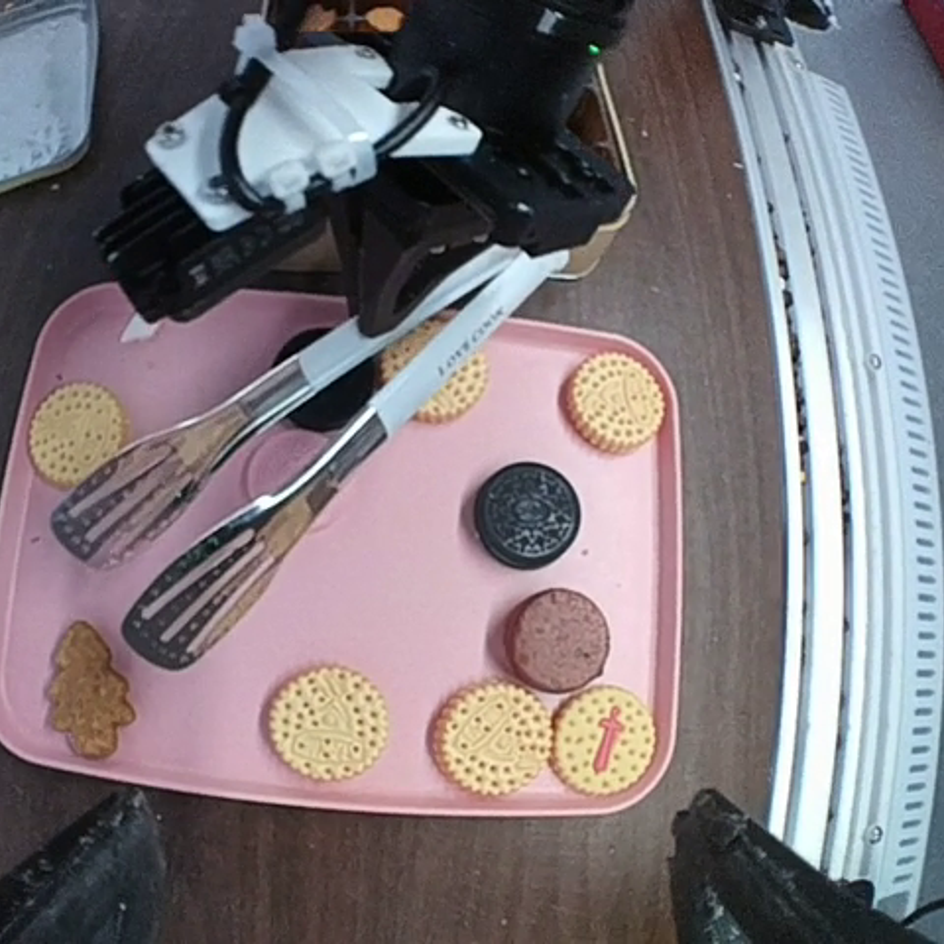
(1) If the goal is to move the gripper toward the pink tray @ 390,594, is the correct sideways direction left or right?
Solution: Left.
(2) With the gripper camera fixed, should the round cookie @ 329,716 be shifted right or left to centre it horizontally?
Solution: Right.
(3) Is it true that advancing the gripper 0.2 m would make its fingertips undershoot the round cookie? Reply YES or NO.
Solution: NO.
